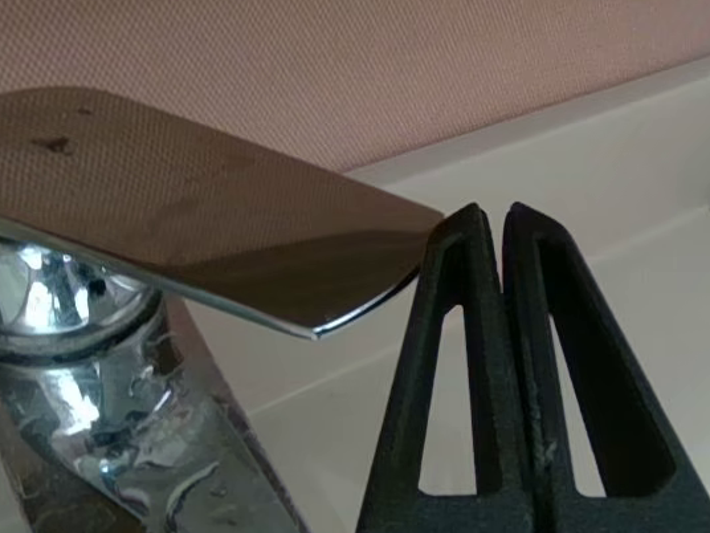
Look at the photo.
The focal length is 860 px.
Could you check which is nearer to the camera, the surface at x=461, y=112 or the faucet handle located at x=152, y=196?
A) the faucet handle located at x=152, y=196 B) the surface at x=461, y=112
A)
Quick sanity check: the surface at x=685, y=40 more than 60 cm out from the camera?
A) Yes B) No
B)
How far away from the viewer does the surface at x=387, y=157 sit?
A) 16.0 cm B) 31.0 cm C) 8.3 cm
B)
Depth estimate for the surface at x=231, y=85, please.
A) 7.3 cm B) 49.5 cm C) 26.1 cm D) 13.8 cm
C)
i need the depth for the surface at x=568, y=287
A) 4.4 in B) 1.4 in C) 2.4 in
A)
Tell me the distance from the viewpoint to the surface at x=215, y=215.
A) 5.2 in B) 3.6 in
A)
